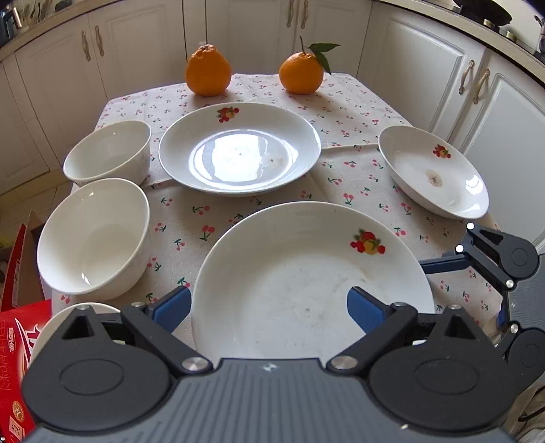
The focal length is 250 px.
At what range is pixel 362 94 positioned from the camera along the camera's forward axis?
18.03 inches

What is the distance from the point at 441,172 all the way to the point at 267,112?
0.270m

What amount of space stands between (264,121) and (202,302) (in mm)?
257

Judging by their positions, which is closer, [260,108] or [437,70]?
[260,108]

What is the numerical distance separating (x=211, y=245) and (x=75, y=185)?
0.219 metres

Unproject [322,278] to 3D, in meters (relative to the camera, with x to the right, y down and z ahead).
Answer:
(0.044, 0.041, 0.205)

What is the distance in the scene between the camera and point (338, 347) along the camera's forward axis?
0.572 ft

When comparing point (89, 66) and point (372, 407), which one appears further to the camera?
point (89, 66)

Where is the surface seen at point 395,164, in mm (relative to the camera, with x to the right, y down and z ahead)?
(176, -91, 315)

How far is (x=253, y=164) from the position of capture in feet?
0.932

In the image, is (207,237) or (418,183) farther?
(418,183)

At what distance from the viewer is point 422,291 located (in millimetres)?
173

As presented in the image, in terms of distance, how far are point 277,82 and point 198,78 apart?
170mm

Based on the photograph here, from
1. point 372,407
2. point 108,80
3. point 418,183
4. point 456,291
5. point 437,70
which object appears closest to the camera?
point 372,407

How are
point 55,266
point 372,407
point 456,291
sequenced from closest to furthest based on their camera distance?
point 372,407 < point 55,266 < point 456,291

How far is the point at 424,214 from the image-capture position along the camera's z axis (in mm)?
265

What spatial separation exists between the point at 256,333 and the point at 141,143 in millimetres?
239

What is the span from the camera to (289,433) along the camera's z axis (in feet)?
0.121

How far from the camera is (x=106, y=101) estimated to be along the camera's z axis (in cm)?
82.4

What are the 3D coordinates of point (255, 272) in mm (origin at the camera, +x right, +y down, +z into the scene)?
(-11, 34, 198)

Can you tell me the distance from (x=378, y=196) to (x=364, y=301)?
19.6 centimetres

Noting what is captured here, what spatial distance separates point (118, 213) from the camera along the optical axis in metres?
0.205

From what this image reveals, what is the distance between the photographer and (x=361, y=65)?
3.443ft
